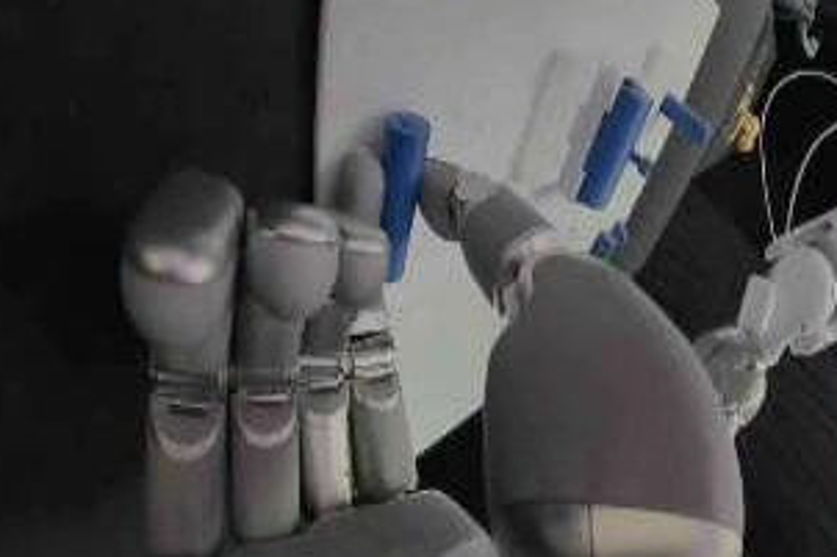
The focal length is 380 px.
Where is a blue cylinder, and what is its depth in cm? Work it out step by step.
Location: (619, 128)
Edge pixels: (589, 206), (639, 83)
Size in the image = √((639 − 589)² + (206 − 83)²) = 133 px
Real size ≈ 6.2 cm
Depth = focal length × real size ÷ size in the image = 380 × 6.2 ÷ 133 = 17.7 cm
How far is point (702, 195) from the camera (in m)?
2.207
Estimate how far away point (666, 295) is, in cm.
145.2
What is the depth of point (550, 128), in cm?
18.0
